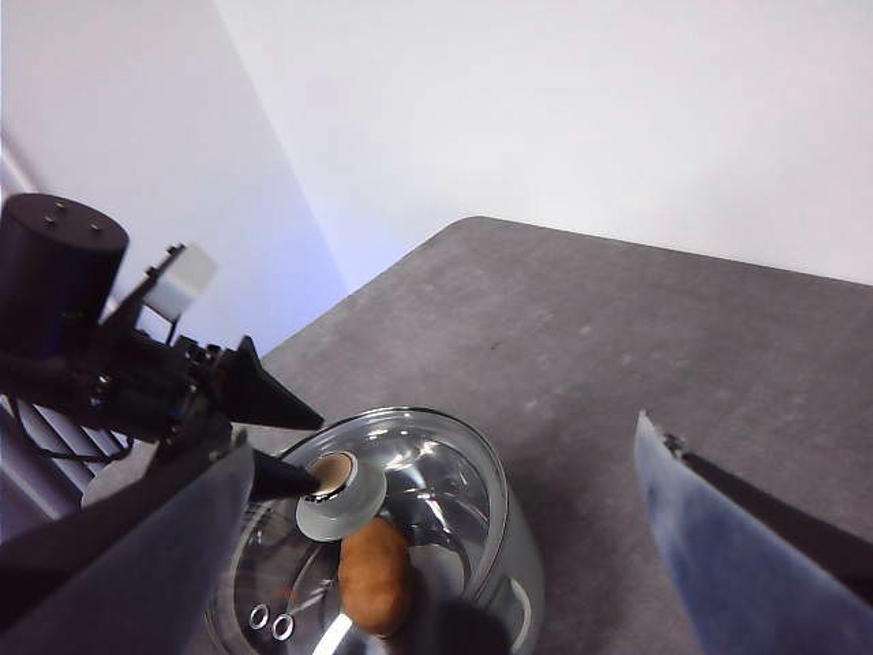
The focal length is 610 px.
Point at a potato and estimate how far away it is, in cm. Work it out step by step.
Position in the image: (374, 553)
Endpoints: (338, 576), (411, 576)
Size in pixels = 411 - 338 = 73 px
Physical size ≈ 5.5 cm
Depth = focal length · physical size / size in pixels = 610 · 5.5 / 73 = 46.0 cm
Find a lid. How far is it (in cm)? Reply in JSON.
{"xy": [277, 606], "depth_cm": 49.2}
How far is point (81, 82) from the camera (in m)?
1.218
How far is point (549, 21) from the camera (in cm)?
80.0
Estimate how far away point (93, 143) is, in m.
1.267
